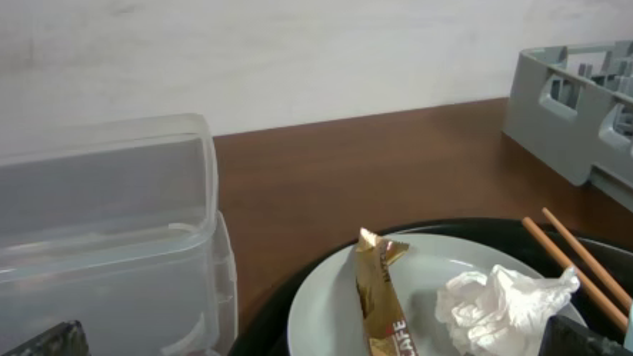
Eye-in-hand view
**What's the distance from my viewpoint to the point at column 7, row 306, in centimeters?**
23.4 cm

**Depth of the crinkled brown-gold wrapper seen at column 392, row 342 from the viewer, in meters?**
0.270 m

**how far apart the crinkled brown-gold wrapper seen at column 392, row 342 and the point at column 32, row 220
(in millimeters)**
329 mm

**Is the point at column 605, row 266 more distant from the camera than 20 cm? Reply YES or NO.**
YES

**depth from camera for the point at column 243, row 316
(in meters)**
0.338 m

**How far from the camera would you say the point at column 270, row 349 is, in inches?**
11.8 in

